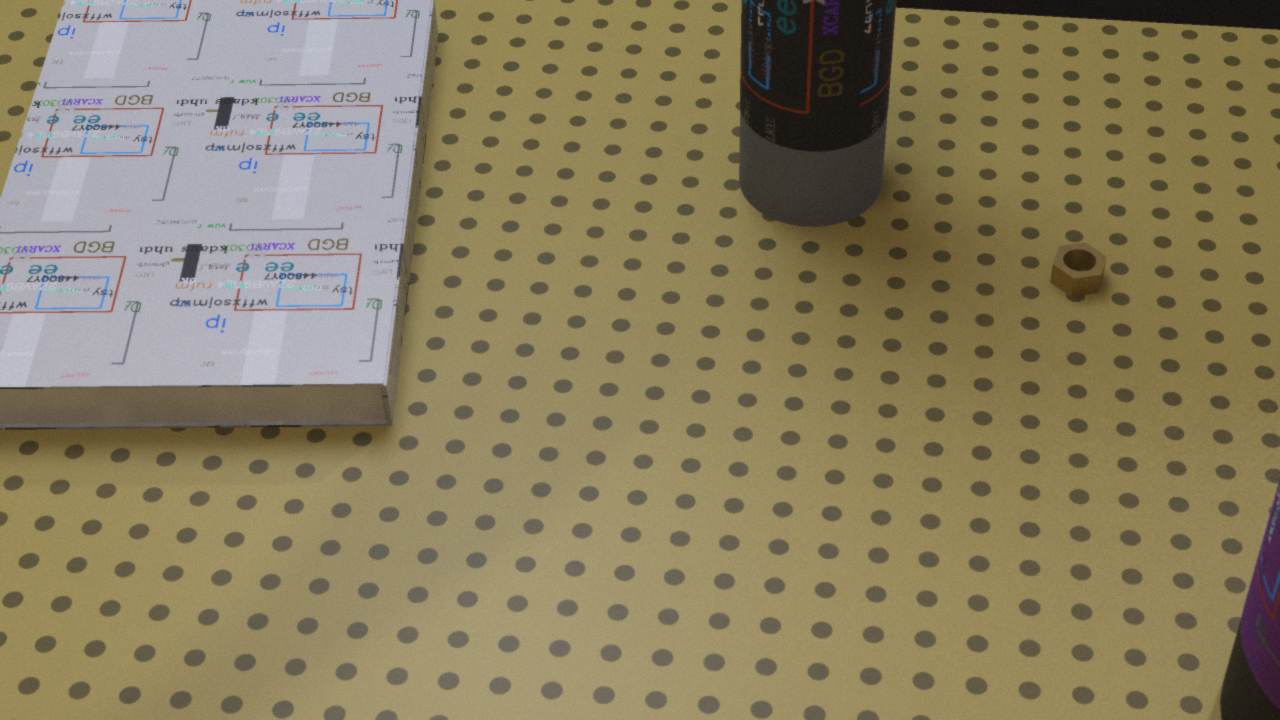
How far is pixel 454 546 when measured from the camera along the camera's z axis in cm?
77.8

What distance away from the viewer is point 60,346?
82.1 cm

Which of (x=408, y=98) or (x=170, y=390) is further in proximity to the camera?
(x=408, y=98)

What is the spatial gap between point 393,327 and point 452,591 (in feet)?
0.38

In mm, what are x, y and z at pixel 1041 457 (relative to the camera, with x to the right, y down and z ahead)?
(148, 36, 802)

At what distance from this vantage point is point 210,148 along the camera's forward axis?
902 mm

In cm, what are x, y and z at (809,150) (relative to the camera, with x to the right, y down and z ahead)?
(6.7, -8.3, 86.6)

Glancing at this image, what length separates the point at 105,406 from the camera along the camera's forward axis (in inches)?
32.16

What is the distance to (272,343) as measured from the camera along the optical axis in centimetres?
82.0

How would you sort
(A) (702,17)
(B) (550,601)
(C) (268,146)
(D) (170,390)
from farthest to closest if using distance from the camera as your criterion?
(A) (702,17) → (C) (268,146) → (D) (170,390) → (B) (550,601)

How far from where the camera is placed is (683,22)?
994 millimetres

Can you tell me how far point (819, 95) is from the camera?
84.6 cm

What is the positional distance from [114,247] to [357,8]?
6.92 inches

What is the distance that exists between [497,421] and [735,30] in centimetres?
26.0

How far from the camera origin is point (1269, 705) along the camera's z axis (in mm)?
677

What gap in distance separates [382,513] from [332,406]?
51mm

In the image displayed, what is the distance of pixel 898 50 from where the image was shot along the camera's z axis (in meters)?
0.98

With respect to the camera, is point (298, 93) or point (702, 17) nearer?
point (298, 93)

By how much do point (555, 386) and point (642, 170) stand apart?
0.13 meters

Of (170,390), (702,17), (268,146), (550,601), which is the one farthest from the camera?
(702,17)

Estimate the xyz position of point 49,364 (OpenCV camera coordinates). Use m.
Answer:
(-0.220, 0.002, 0.815)

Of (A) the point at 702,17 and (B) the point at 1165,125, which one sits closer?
(B) the point at 1165,125

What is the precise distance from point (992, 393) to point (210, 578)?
29.7cm
